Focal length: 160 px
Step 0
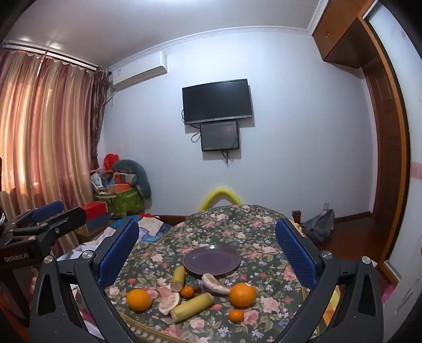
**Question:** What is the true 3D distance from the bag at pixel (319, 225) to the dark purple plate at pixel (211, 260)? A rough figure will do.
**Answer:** 131 centimetres

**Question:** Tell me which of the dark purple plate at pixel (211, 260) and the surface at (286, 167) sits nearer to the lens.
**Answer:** the dark purple plate at pixel (211, 260)

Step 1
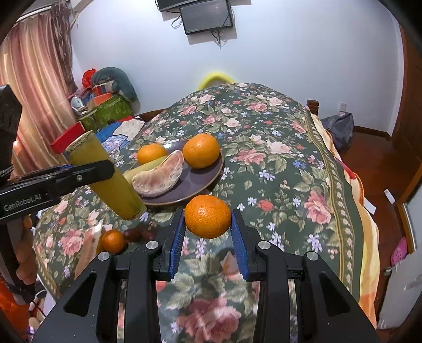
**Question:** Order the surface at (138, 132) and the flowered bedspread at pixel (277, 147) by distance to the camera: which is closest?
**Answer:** the flowered bedspread at pixel (277, 147)

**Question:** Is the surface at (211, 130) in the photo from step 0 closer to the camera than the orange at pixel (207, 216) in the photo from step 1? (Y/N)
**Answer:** N

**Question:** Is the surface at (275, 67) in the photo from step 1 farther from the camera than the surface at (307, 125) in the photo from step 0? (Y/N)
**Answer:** N

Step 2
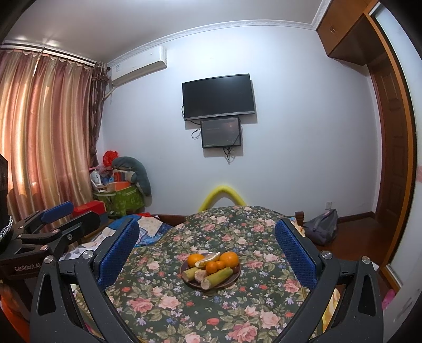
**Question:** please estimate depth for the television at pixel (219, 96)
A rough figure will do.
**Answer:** 151 centimetres

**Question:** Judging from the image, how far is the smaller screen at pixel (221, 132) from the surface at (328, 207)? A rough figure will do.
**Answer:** 152 centimetres

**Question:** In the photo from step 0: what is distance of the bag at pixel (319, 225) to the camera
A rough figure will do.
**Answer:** 125 centimetres

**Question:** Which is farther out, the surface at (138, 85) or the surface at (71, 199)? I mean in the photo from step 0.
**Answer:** the surface at (138, 85)

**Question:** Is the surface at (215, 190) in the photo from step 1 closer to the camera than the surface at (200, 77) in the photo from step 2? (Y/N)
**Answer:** Y

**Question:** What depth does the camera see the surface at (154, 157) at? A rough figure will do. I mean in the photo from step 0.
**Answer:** 191 centimetres

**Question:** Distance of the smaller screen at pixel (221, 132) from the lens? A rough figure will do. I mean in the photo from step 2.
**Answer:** 157 centimetres

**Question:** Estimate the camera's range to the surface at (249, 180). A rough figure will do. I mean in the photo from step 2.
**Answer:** 166 centimetres

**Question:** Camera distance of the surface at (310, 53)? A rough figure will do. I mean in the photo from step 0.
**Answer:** 127 centimetres

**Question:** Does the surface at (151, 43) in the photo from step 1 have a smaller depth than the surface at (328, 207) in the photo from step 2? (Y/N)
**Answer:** Y

